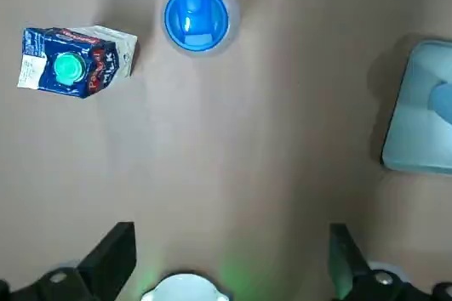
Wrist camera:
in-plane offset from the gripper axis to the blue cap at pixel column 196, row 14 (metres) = left by 0.047, up by 0.131
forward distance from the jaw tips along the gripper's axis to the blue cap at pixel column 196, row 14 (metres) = 0.174
